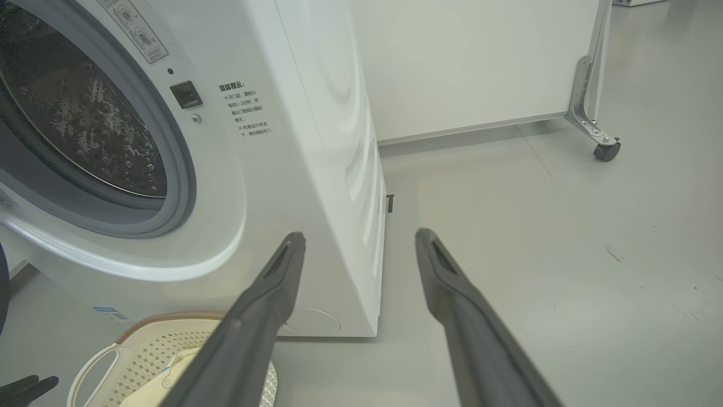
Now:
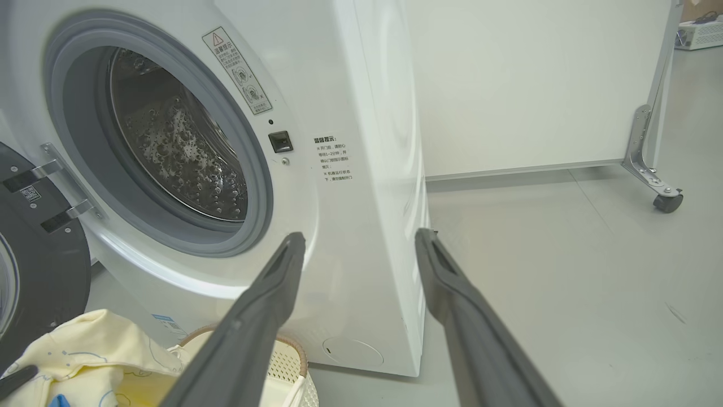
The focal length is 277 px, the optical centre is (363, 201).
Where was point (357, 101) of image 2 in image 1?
[261, 37]
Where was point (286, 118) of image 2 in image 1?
[186, 65]
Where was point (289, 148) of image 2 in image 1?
[198, 102]
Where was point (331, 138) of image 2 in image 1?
[238, 84]
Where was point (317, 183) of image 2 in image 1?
[234, 140]
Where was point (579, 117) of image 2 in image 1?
[524, 72]
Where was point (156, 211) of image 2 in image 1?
[72, 193]
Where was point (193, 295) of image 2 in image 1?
[130, 281]
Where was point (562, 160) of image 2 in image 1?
[510, 116]
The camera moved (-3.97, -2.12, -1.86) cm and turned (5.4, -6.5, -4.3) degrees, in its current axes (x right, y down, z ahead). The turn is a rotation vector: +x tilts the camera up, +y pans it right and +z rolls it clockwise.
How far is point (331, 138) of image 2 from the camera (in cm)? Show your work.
Same point in image 1: (238, 84)
Lens distortion: small
With the camera's turn undone = (238, 84) rotated by (-5.4, 6.5, 4.3) degrees = (285, 111)
Shift in x = 285 - 331 = -46 px
Pixels from centre = 285 - 363 = -78 px
Depth = (focal length · move right - pixels from centre · move ahead) / shift = (277 · (-3.97) - (-78) · (-1.86)) / (-46) = (-1099.69 - 145.08) / (-46) = -1244.77 / (-46) = 27.1 cm
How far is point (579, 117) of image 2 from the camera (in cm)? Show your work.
Same point in image 1: (524, 72)
Lens distortion: small
With the camera's turn undone = (524, 72) rotated by (-5.4, 6.5, 4.3) degrees = (571, 108)
Shift in y = 108 - 117 = -9 px, too small to triangulate
Depth ≈ 75.5 cm
